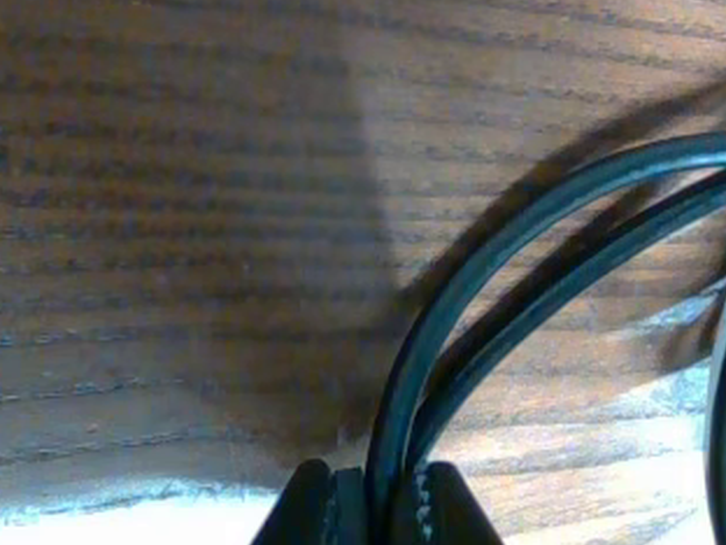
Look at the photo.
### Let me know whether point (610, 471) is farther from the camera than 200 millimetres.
no

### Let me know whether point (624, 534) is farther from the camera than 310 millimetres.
no

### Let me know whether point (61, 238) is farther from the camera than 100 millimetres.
no

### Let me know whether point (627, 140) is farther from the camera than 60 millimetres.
yes

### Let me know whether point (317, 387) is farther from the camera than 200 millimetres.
no

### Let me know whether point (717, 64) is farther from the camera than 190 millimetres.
no

